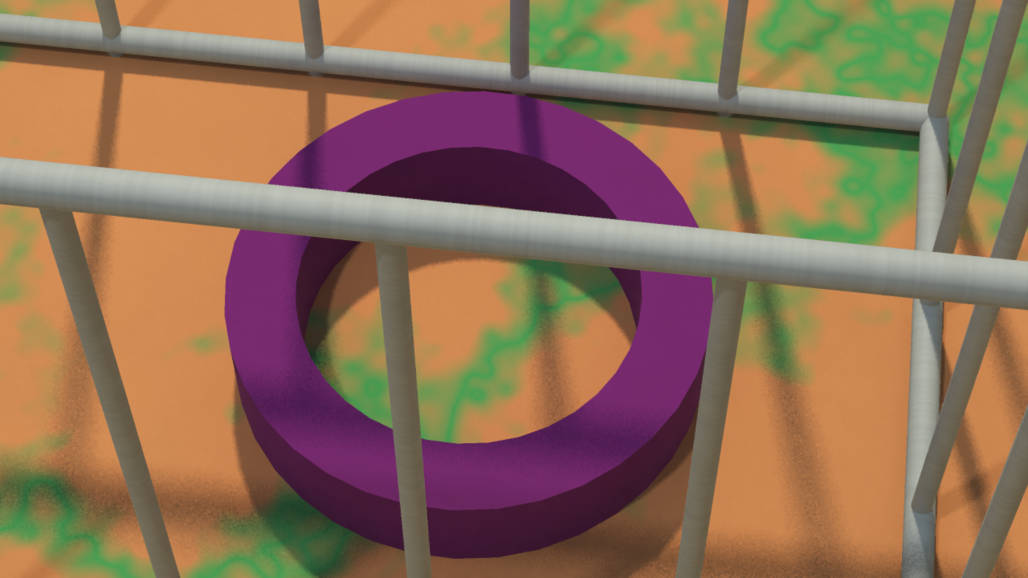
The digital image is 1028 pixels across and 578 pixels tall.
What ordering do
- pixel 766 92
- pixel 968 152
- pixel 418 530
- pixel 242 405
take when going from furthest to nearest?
pixel 766 92, pixel 242 405, pixel 968 152, pixel 418 530

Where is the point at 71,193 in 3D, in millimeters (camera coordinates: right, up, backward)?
(-64, 14, -342)

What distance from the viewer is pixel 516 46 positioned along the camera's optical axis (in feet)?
1.84

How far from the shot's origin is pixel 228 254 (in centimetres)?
55.5

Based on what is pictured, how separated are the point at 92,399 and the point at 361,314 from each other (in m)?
0.06

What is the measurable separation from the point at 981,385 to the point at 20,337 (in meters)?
0.22

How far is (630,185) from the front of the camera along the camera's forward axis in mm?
536

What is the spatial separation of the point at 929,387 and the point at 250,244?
15.4 cm

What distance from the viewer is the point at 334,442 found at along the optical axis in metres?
0.50

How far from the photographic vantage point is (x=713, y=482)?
1.305 feet

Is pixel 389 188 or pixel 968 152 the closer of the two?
pixel 968 152

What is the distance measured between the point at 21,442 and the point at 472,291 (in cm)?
10.8

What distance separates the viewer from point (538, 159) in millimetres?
540

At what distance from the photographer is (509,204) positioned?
1.838 ft

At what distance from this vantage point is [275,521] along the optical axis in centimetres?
52.0

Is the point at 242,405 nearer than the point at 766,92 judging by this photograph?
Yes

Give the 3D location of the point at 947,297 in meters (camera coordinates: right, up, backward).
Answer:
(0.061, -0.001, -0.335)

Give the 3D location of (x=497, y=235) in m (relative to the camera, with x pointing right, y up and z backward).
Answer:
(-0.002, 0.008, -0.338)

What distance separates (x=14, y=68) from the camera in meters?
0.58

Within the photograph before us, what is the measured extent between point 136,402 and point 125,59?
0.10m

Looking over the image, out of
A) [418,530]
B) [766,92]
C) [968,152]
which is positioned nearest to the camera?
[418,530]

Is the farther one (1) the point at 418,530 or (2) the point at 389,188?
(2) the point at 389,188

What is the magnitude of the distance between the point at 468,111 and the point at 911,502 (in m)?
0.13
